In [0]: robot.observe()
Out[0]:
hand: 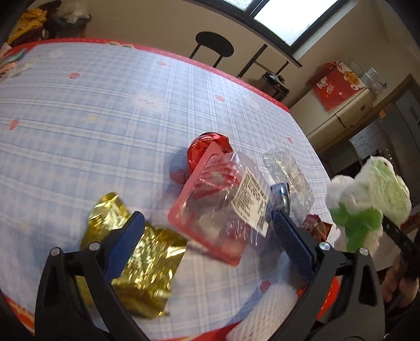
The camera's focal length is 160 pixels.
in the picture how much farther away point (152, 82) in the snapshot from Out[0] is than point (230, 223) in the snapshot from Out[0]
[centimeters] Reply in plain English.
Point (152, 82) in the snapshot from Out[0] is farther from the camera than point (230, 223) in the snapshot from Out[0] by 13.0 cm.
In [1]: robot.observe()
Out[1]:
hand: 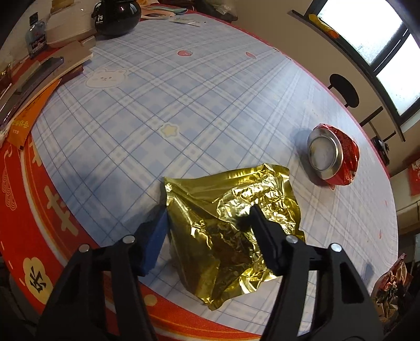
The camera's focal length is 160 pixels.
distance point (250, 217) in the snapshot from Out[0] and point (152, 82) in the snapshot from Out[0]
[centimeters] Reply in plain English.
Straight-line distance, point (250, 217) in the snapshot from Out[0] to point (152, 82) in the snapshot from Out[0]: 31.4 cm.
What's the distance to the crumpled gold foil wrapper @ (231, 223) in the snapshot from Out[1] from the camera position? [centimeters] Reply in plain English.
The distance between the lens and the crumpled gold foil wrapper @ (231, 223) in the snapshot from Out[1] is 10.8 cm.
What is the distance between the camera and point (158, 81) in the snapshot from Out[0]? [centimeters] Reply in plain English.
From the lens, point (158, 81) in the snapshot from Out[0] is about 30.3 cm away.
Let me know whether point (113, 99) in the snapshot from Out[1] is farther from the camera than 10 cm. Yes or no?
Yes
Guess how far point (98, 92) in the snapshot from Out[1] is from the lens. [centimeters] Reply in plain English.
The camera sees point (98, 92) in the snapshot from Out[1] at a depth of 15.3 cm.
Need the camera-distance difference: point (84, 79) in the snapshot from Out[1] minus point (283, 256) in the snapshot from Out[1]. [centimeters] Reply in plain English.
The extra depth of point (84, 79) in the snapshot from Out[1] over point (283, 256) in the snapshot from Out[1] is 9.0 cm.
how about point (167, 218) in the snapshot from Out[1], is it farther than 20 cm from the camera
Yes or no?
No
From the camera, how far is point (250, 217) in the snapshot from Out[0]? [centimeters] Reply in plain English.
Point (250, 217) in the snapshot from Out[0] sits 17.1 cm from the camera.
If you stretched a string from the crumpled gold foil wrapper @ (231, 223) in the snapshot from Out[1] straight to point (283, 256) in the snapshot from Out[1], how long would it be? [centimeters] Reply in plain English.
Going straight from the crumpled gold foil wrapper @ (231, 223) in the snapshot from Out[1] to point (283, 256) in the snapshot from Out[1] covers 4.8 cm.
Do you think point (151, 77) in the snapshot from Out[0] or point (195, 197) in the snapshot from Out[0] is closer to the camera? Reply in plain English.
The nearer to the camera, of point (151, 77) in the snapshot from Out[0] and point (195, 197) in the snapshot from Out[0], is point (195, 197) in the snapshot from Out[0].
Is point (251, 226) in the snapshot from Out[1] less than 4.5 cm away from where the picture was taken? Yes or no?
No
